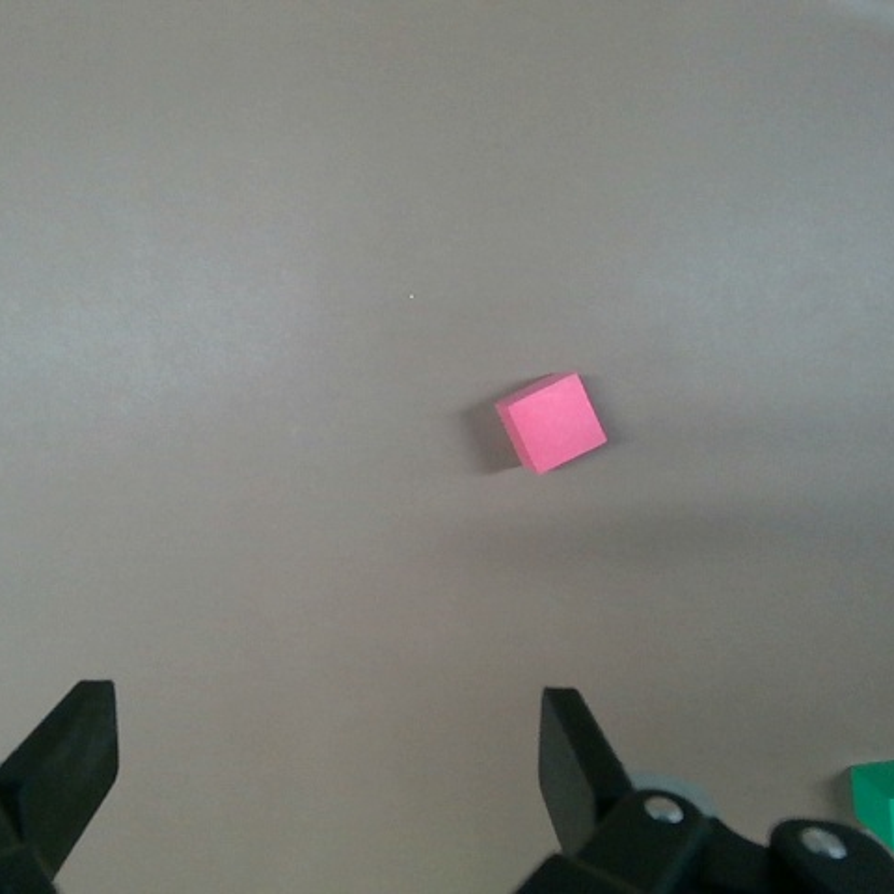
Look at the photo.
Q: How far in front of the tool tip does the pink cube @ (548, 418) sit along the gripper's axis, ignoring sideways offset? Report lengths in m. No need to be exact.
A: The along-axis distance from the fingertips to the pink cube @ (548, 418) works out to 0.40 metres.
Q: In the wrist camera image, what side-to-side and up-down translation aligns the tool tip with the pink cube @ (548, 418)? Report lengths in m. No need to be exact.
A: The lateral and vertical move bringing the gripper in line with the pink cube @ (548, 418) is 0.14 metres right and 0.06 metres up.
